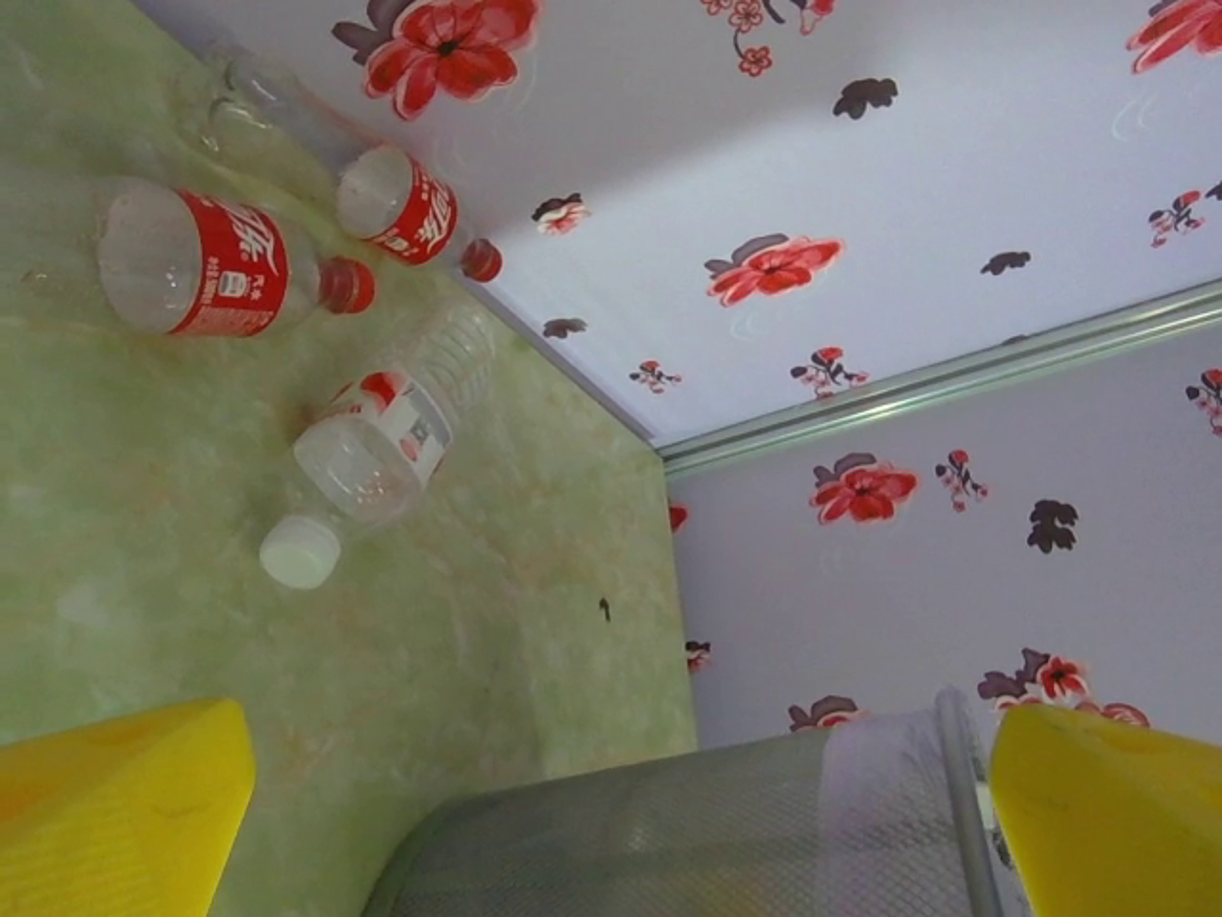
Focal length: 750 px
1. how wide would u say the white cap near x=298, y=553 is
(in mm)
32 mm.
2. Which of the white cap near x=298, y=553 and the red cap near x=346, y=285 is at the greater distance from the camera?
The red cap.
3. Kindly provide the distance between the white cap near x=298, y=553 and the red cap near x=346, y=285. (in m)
0.157 m.
